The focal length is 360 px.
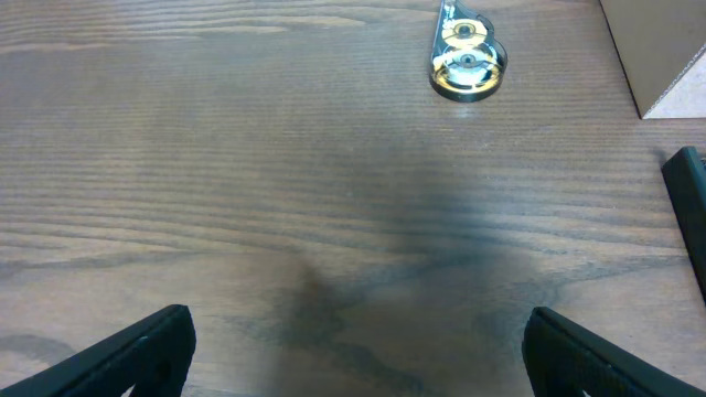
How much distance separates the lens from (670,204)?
176 mm

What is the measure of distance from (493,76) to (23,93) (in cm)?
35.7

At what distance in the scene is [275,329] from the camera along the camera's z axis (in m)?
0.174

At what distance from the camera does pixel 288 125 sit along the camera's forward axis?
23.2 centimetres

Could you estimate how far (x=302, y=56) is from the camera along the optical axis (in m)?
0.260

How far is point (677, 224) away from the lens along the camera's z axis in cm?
17.1

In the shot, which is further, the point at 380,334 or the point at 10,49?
the point at 10,49

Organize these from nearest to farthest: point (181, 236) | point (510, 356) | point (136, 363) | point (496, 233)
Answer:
point (136, 363) < point (510, 356) < point (496, 233) < point (181, 236)

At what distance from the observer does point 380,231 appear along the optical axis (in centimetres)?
19.0

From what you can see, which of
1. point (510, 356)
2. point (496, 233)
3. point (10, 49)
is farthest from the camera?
point (10, 49)

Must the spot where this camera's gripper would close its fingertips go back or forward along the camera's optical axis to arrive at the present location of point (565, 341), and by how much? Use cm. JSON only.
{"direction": "back", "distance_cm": 1.8}

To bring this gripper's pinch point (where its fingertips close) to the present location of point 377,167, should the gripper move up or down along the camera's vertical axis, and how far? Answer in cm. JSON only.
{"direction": "up", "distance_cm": 5.2}

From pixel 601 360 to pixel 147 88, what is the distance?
1.009ft

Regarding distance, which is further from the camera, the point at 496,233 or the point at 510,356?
the point at 496,233

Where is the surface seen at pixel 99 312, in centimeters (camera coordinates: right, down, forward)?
(-13.8, 6.1, 19.0)

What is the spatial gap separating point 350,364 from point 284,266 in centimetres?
5.9

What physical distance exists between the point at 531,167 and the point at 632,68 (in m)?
0.089

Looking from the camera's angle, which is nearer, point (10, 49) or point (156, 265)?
point (156, 265)

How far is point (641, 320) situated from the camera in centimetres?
15.5

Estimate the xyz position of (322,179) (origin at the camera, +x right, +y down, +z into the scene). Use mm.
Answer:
(-20, -12, 210)

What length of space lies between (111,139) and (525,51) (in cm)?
28.8

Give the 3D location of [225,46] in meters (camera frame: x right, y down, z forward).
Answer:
(-0.102, -0.118, 0.277)

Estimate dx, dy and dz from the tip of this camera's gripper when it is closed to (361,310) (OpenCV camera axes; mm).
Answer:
(3, 20, 77)

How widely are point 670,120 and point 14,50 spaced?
1.636 feet

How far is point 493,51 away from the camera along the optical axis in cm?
22.1

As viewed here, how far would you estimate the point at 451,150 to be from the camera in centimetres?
20.7

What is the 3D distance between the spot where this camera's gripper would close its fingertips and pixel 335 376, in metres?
0.081
